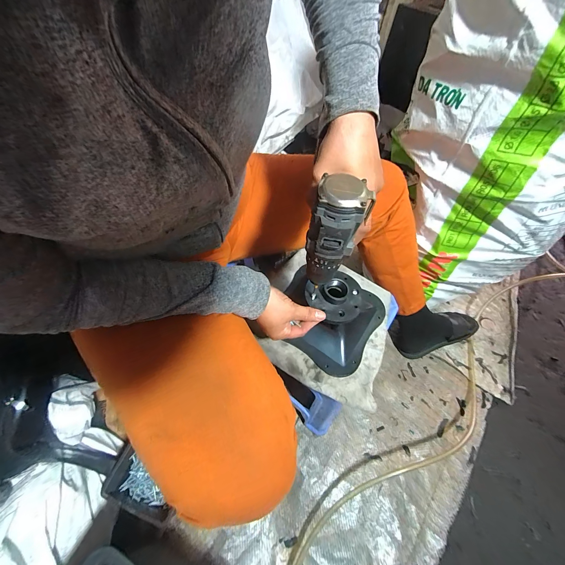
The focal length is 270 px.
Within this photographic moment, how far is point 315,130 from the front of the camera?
1.144m

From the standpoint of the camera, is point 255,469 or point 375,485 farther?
point 375,485

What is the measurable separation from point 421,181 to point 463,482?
658 mm

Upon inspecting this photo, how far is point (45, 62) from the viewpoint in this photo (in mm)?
111

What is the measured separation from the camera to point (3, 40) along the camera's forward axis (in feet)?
0.331

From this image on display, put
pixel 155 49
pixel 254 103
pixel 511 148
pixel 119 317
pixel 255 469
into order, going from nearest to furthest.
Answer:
pixel 155 49
pixel 254 103
pixel 255 469
pixel 119 317
pixel 511 148

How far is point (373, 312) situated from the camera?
496mm

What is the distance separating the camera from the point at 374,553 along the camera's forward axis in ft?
1.702

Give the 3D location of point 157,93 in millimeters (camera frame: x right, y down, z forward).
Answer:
(-80, -121, 171)

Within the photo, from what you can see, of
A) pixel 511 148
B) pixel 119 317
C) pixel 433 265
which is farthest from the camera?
pixel 433 265

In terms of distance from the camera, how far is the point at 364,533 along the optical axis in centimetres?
53.2

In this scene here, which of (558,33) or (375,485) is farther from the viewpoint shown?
(375,485)

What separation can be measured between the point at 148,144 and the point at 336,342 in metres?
0.386

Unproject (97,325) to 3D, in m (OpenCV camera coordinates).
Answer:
(-0.200, 0.046, 0.287)

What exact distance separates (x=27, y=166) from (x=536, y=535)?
0.964 meters

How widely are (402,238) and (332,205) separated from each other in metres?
0.370

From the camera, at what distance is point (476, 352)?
2.495 ft

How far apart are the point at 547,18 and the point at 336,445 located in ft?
2.507

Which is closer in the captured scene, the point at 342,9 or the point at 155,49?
the point at 155,49

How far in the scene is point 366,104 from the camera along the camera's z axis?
27.0cm

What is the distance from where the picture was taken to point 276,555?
0.513m

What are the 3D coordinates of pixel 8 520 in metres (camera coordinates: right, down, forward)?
(-0.361, 0.313, 0.351)

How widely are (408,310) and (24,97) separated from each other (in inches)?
27.87
